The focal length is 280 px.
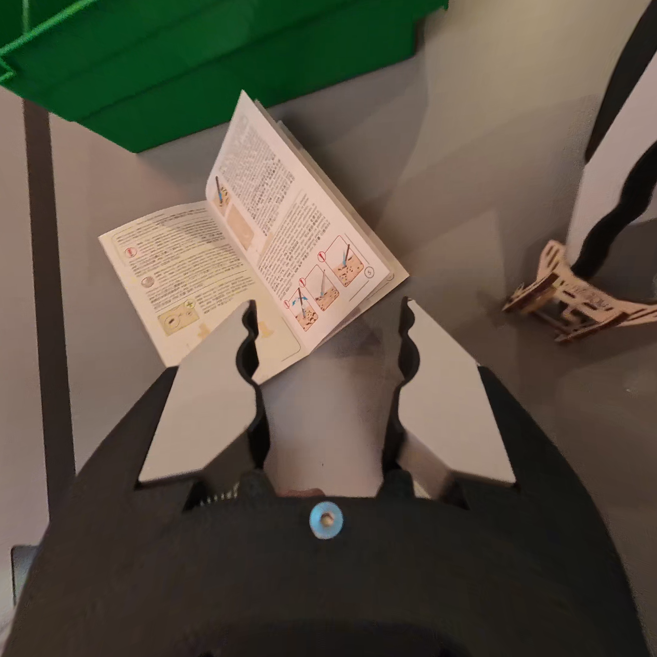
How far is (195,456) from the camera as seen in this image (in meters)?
0.064

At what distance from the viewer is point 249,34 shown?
0.540 ft

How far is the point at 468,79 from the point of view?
0.177 meters

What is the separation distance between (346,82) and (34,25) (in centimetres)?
23.9

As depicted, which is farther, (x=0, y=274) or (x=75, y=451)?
(x=0, y=274)

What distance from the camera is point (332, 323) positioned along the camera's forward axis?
7.06 inches

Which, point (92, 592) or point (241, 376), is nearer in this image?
point (92, 592)

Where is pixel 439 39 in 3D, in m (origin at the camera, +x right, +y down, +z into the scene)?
(0.074, -0.193, 0.184)

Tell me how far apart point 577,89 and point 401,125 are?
3.86 inches

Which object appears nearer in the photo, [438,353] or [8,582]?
[438,353]

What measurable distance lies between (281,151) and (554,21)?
0.179 metres

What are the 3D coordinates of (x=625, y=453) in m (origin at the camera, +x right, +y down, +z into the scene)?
(0.156, 0.066, 0.145)

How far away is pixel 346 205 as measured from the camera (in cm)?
19.9

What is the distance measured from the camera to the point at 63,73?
0.180 m

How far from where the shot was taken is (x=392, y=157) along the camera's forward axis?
191 mm

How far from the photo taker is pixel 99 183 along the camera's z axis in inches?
11.24

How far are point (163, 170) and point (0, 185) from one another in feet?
0.883

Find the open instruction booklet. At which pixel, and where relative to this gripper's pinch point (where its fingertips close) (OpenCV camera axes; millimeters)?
[248, 256], offset (-63, -41, 65)
